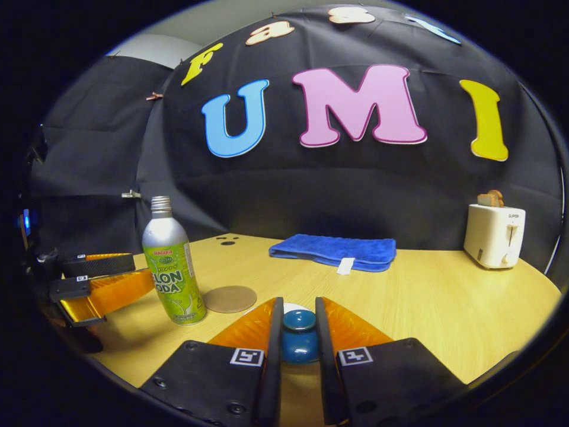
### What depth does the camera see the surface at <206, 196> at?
86.9 centimetres from the camera.

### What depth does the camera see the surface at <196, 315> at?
20.2 centimetres from the camera.

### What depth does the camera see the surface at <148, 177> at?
88.3 centimetres from the camera.

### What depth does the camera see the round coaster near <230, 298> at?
28.3 centimetres from the camera.

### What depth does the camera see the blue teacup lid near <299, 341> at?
8.7 centimetres from the camera.

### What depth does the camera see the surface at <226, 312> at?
23.9 centimetres from the camera.

